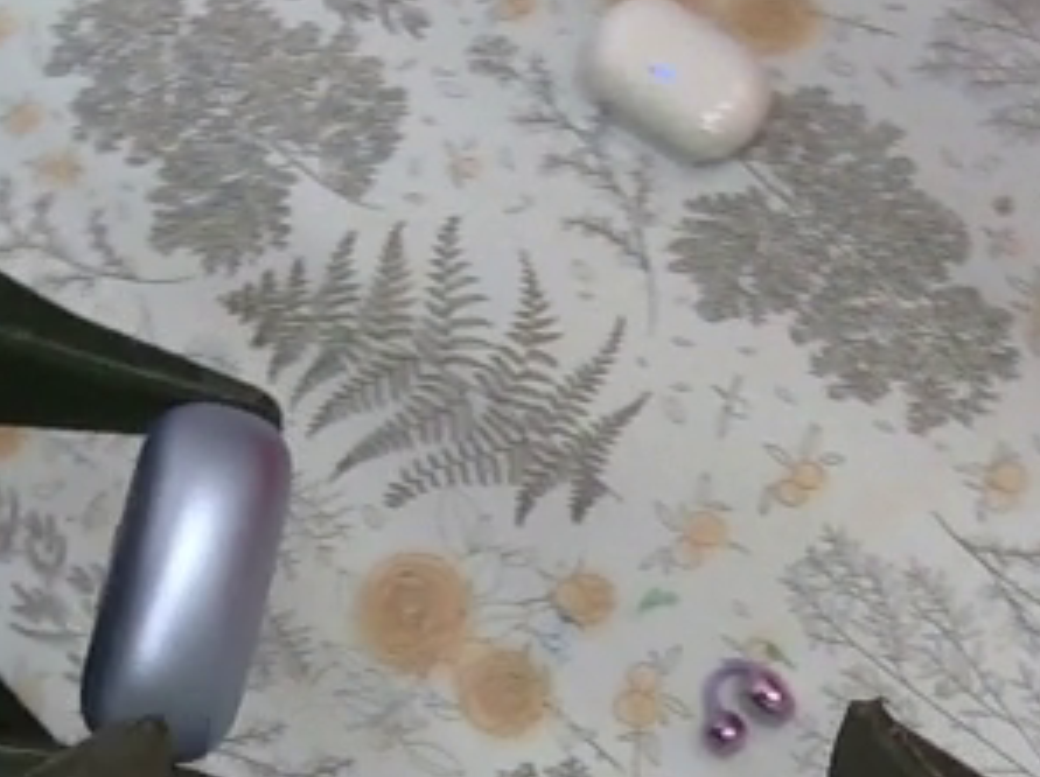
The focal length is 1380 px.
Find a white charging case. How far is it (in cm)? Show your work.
Location: (674, 78)
Endpoints: (595, 29), (757, 126)
Span in the image = sqrt((757 - 595)^2 + (126 - 29)^2) = 189 px
Actual span: about 6.5 cm
Distance = focal length * actual span / span in the image = 1380 * 6.5 / 189 = 47.5 cm
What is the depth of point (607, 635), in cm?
43.7
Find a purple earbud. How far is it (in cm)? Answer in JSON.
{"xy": [768, 694], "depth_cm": 41.2}
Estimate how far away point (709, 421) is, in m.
0.446
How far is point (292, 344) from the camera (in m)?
0.482
